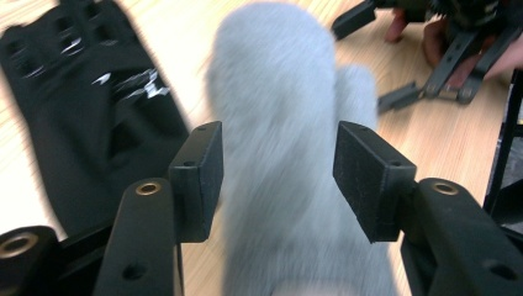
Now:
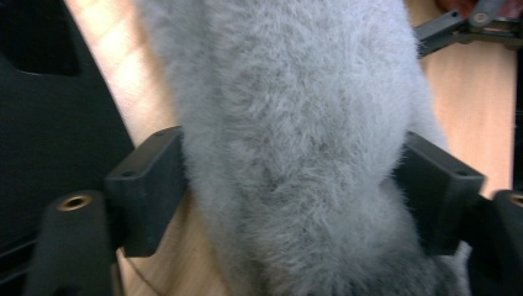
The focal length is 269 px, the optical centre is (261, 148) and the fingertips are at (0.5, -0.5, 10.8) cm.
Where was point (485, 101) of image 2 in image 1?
[465, 139]
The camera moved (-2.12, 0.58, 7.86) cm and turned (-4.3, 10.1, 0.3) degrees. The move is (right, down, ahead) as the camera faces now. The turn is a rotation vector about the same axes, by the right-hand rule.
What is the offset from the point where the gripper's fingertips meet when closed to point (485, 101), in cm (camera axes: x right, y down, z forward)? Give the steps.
Same point in image 1: (465, 139)
Lens distortion: small
With the camera's turn undone = (465, 139) rotated by (4.3, -10.1, -0.3) degrees = (399, 120)
Parallax in x = 399 - 485 = -86 px
Pixels from centre = 399 - 261 = 138 px
Depth = (focal length * move right - pixels from centre * move ahead) / parallax = (269 * (-2.12) - 138 * 7.86) / (-86) = (-570.28 - 1084.68) / (-86) = -1654.96 / (-86) = 19.2 cm
Right of the camera ~ 16.2 cm
Down from the camera ~ -3.4 cm
From the fingertips = (right, down, depth) - fingertips = (16.2, -3.4, 19.2) - (0.5, -0.5, 10.8) = (15.7, -2.9, 8.4) cm
Would closing now pinch that exact spot? no
